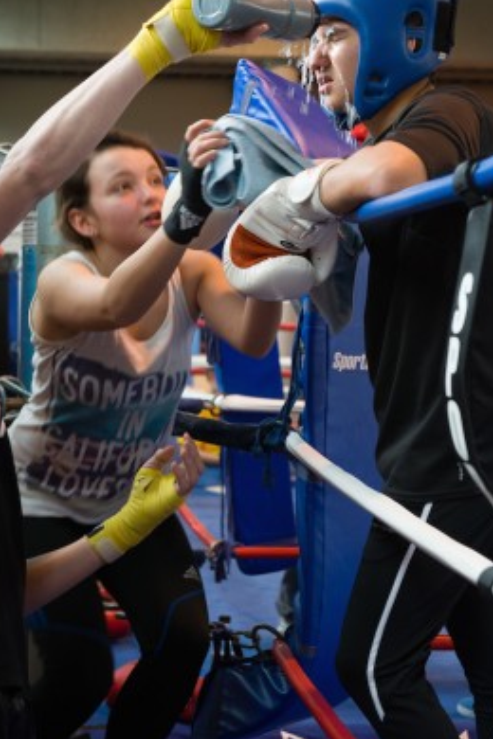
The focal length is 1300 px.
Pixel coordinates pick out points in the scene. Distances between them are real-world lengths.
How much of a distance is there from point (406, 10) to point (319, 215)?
377mm

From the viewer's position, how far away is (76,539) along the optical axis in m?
2.18

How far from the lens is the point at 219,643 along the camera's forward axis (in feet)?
7.96

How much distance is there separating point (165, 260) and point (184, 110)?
11536mm

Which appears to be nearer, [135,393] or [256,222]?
[256,222]

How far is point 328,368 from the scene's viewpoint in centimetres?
228

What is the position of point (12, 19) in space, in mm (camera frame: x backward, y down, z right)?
(-11330, -3072, -2057)

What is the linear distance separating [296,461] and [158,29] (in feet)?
3.13

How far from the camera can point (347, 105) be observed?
182 centimetres

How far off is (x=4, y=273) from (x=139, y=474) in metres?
7.24

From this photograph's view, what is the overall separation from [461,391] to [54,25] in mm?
10757

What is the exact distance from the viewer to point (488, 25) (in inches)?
464

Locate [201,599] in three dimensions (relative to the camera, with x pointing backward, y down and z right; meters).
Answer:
(-2.16, 0.38, -0.07)

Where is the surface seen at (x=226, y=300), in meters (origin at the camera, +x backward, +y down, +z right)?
(-2.23, -0.12, -0.03)

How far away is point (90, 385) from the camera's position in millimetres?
2135

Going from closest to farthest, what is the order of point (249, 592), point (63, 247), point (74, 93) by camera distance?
1. point (74, 93)
2. point (63, 247)
3. point (249, 592)

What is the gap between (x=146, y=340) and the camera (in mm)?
2197

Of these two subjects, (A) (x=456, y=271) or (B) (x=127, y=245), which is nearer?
(A) (x=456, y=271)

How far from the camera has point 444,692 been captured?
3.18 m

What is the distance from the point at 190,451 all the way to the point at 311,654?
23.4 inches

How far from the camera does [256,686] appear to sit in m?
2.35

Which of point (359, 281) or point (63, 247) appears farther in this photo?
point (63, 247)

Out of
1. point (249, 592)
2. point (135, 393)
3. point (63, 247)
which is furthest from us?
point (249, 592)
